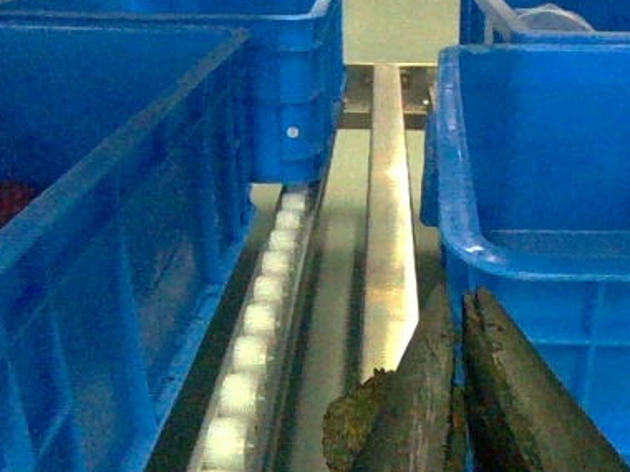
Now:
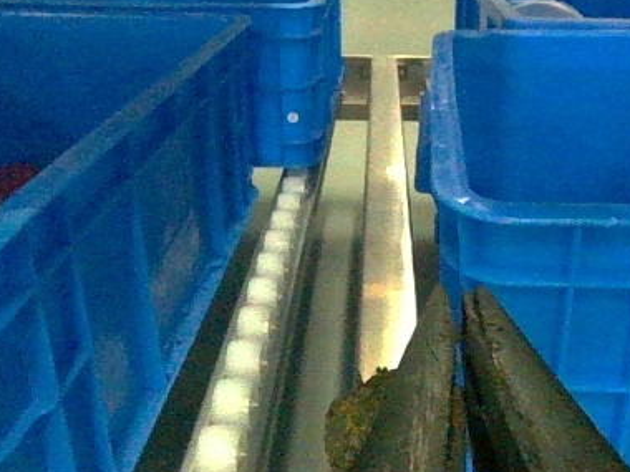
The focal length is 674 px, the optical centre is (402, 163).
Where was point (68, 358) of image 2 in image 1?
[46, 416]
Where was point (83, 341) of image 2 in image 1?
[62, 399]
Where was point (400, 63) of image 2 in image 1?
[403, 71]
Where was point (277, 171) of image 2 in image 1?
[276, 187]
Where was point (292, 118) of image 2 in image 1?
[292, 133]
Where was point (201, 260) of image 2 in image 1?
[195, 288]
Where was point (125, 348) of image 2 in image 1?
[111, 394]
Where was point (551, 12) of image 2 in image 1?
[558, 22]
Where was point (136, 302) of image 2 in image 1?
[124, 343]
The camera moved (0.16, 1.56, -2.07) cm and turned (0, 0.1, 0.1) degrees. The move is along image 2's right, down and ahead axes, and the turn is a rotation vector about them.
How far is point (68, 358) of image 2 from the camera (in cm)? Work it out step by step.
In image 1: (46, 416)
Lens distortion: small
Without the rotation = (46, 416) rotated by (0, -0.1, -0.1) degrees = (45, 417)
Disparity in y = 417 - 358 = 59 px
Pixels from centre = 417 - 163 = 254 px
Depth = (focal length · move down - pixels from centre · move ahead) / disparity = (674 · 1.56 - 254 · (-2.07)) / 59 = (1051.44 - (-525.78)) / 59 = 1577.22 / 59 = 26.7 cm
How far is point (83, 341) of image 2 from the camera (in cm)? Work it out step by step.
In image 1: (62, 399)
Lens distortion: small
Without the rotation = (62, 399) rotated by (0, -0.1, -0.1) degrees = (61, 400)
Disparity in y = 400 - 341 = 59 px
Pixels from centre = 400 - 163 = 237 px
Depth = (focal length · move down - pixels from centre · move ahead) / disparity = (674 · 1.56 - 237 · (-2.07)) / 59 = (1051.44 - (-490.59)) / 59 = 1542.03 / 59 = 26.1 cm
